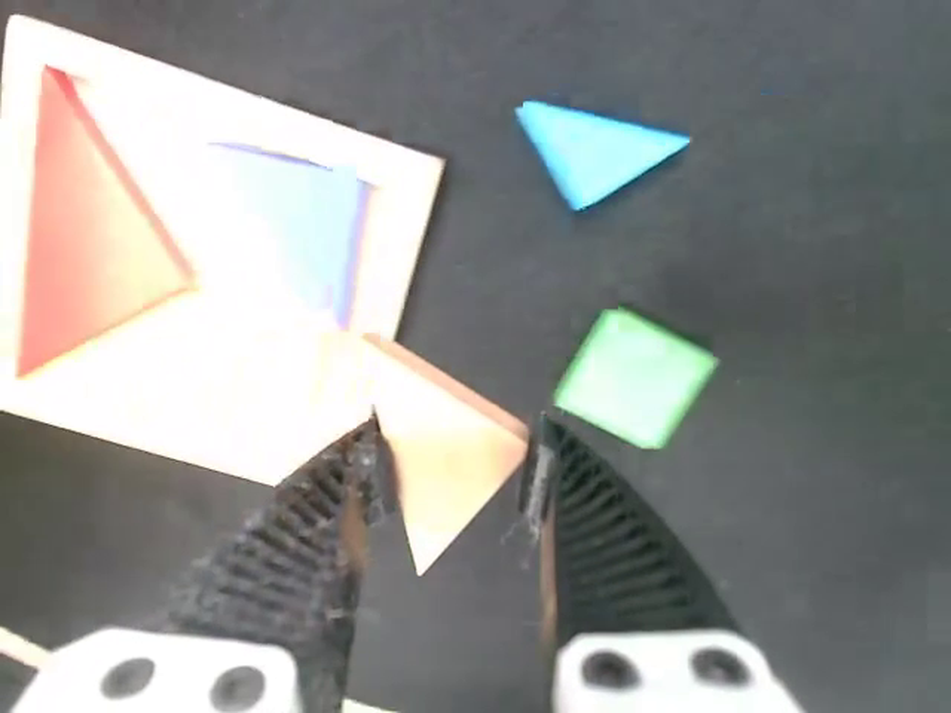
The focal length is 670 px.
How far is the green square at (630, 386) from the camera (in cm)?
20.8
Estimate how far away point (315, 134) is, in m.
0.196
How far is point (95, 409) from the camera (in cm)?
22.3
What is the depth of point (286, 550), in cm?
9.5
